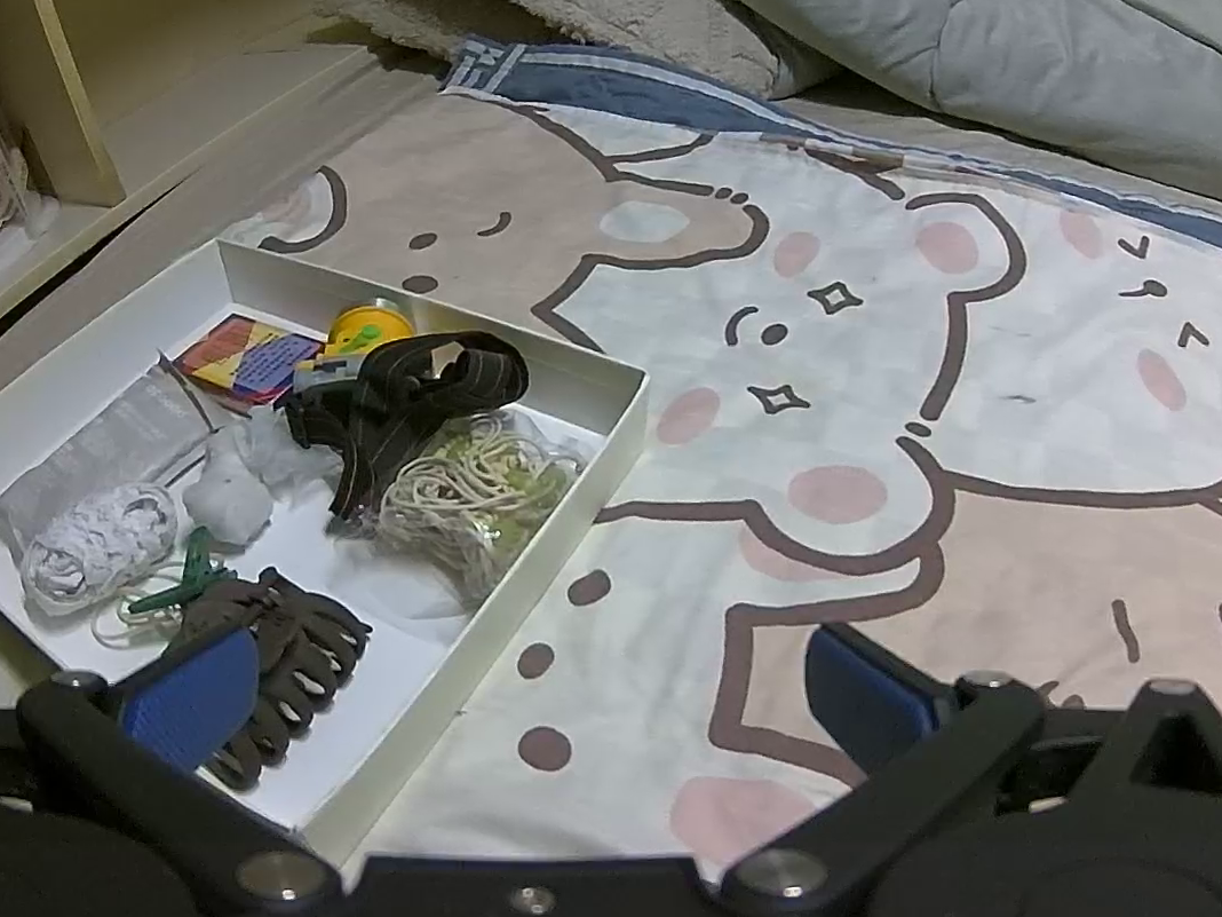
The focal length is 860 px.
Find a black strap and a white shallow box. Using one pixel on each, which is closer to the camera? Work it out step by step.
Black strap: pixel (377, 417), depth ~ 42.1 cm
White shallow box: pixel (223, 273), depth ~ 55.4 cm
Depths: 42.1 < 55.4
Closer to the camera: black strap
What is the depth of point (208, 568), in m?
0.354
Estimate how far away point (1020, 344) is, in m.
0.450
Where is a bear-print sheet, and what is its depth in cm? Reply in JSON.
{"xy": [986, 423], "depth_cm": 41.6}
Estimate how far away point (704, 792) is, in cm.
29.3
